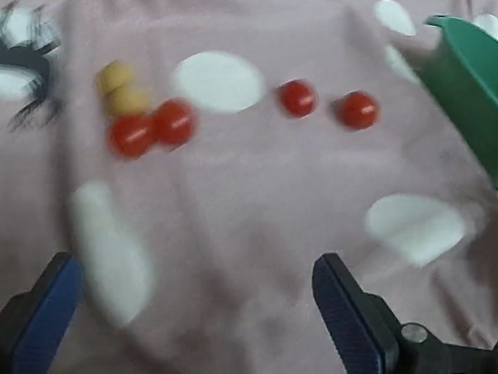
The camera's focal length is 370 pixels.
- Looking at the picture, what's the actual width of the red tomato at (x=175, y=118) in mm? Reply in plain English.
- I'd estimate 26 millimetres.
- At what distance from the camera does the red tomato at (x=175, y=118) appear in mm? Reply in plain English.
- Around 224 millimetres.
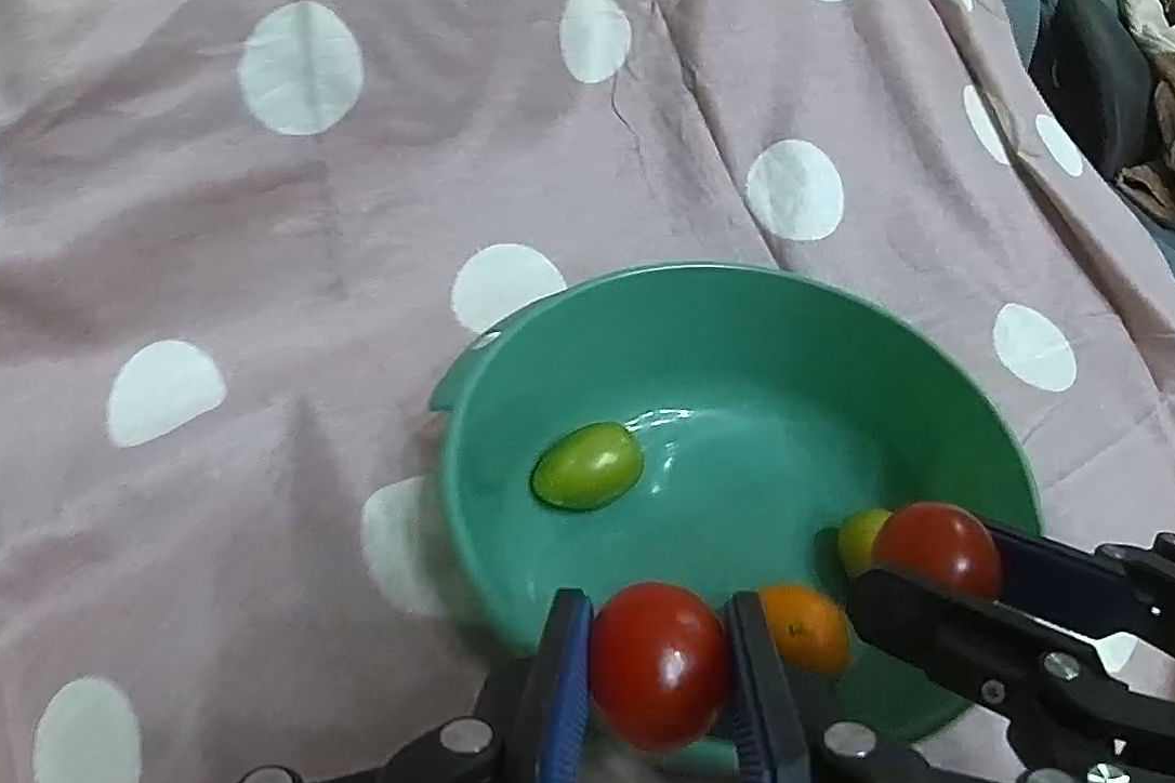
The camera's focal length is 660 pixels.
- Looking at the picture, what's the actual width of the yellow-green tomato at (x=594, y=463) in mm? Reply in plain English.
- I'd estimate 32 millimetres.
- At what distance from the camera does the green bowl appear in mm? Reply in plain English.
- Around 313 millimetres.
